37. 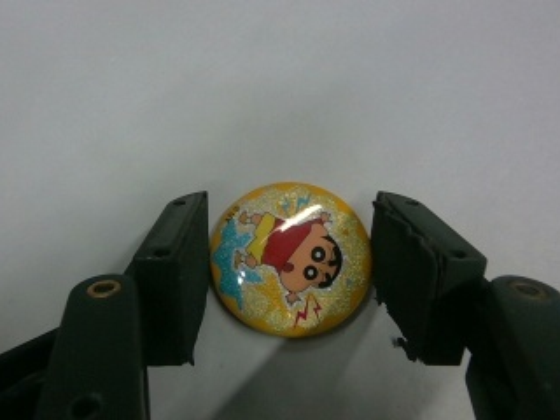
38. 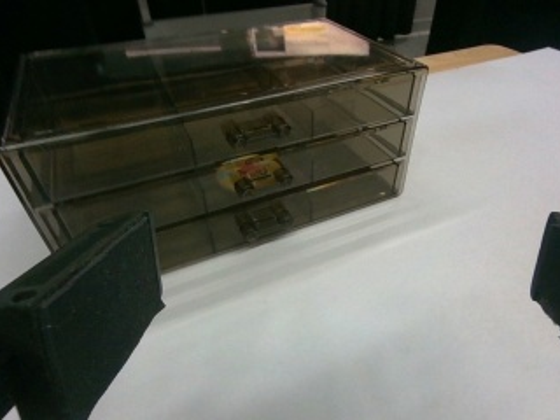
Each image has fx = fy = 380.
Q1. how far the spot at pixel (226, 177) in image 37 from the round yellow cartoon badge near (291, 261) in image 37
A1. Around 38 mm.

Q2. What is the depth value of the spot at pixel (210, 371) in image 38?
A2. Around 194 mm.

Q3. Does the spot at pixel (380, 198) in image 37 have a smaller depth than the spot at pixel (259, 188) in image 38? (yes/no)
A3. Yes.

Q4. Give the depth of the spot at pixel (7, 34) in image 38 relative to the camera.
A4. Around 1434 mm.

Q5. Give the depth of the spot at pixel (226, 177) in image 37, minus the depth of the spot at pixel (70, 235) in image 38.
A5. -84 mm.

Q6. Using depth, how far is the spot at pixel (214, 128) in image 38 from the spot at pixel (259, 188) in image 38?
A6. Around 50 mm.

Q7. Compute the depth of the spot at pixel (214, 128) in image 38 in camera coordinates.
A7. Around 202 mm.

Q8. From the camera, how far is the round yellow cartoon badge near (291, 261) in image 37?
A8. Around 92 mm.

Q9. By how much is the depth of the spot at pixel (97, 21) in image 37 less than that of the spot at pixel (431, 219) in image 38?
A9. 138 mm.

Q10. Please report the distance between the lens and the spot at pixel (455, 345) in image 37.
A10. Around 73 mm.

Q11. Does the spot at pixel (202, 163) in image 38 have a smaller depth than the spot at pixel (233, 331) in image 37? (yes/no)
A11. No.

